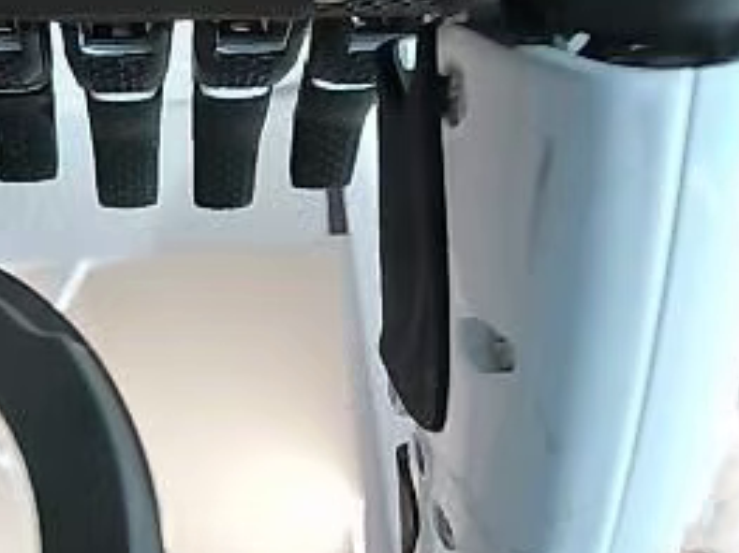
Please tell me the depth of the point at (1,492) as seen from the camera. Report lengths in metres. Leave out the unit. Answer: 0.392
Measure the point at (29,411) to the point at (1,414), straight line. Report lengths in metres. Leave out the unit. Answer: 0.014
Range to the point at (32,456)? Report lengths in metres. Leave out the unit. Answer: 0.405
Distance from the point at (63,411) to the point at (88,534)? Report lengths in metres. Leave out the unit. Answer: 0.062
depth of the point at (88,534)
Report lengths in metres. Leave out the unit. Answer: 0.388
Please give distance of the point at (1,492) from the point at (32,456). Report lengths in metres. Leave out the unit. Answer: 0.022
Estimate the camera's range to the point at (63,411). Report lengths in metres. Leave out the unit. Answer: 0.418
